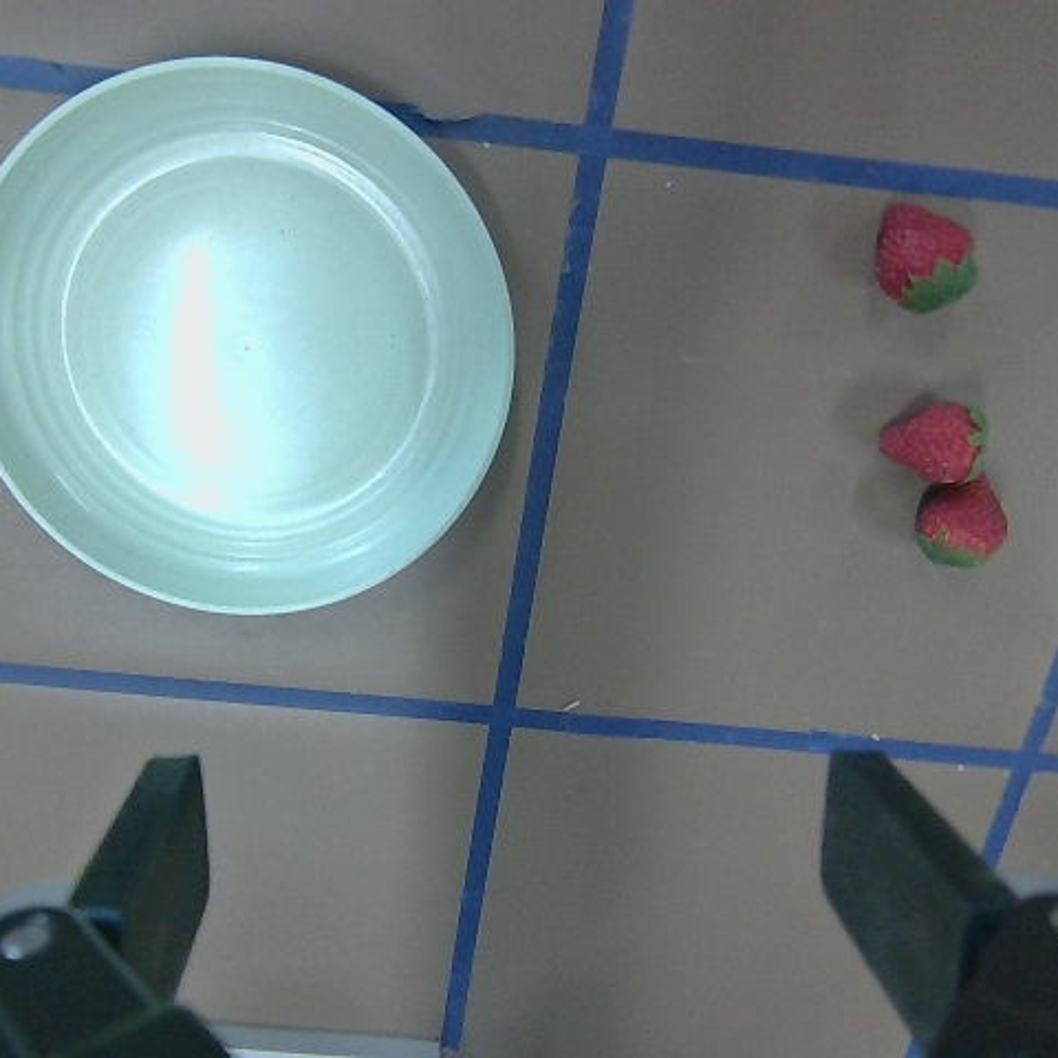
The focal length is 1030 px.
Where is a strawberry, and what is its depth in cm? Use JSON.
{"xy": [929, 270], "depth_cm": 35.8}
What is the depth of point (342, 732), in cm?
45.0
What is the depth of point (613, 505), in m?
0.413
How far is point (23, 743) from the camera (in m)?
0.450
